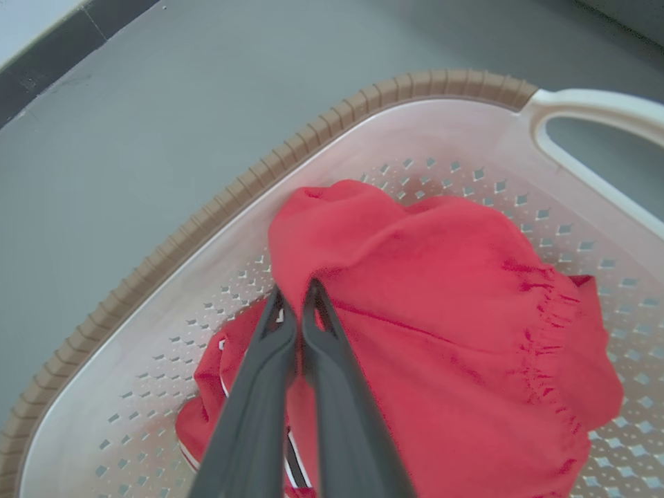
* **distance from camera to the surface at <450, 33>:** 0.408 metres
* **the surface at <89, 170> z-depth:** 0.372 metres
* **camera depth of the surface at <263, 25>:** 0.425 metres
* **spatial distance the surface at <319, 49> to the surface at <102, 135>:** 0.282 metres
* **closest to lens, the surface at <102, 135> or the surface at <522, 115>:** the surface at <522, 115>
* **depth to the surface at <319, 49>:** 0.409 metres
* **the surface at <591, 61> depth value:** 0.385 metres
